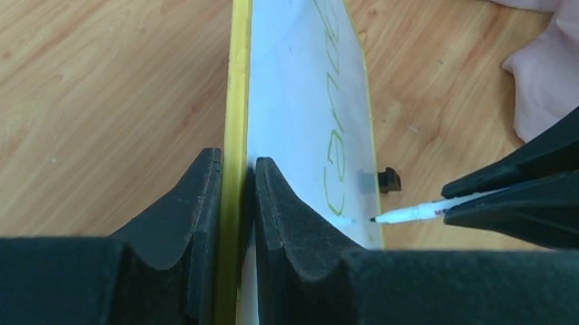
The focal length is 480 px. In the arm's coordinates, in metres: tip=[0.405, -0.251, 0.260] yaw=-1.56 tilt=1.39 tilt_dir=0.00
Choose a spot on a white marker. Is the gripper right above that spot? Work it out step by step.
White marker: pixel (437, 207)
Where the gripper would land: (237, 164)
Gap right in the image ≈ 0.133 m
Gap up in the image ≈ 0.033 m (as if seen from straight overhead; perspective puts the point's pixel below the landing spot)
Image right, in the arm's axes = (cos(yaw), sin(yaw)) = (cos(-1.56), sin(-1.56)) = (0.011, -1.000)
Image up, in the arm's axes = (-sin(yaw), cos(yaw)) = (1.000, 0.011)
Move = gap right × image right + gap up × image up = 0.133 × (0.011, -1.000) + 0.033 × (1.000, 0.011) = (0.034, -0.133) m
Goal = tip + move = (0.405, -0.251) + (0.034, -0.133) = (0.439, -0.384) m
Distance to move = √(0.034² + (-0.133)²) = 0.137 m
Lined up (within 0.02 m)? 0.137 ≥ 0.02, so no
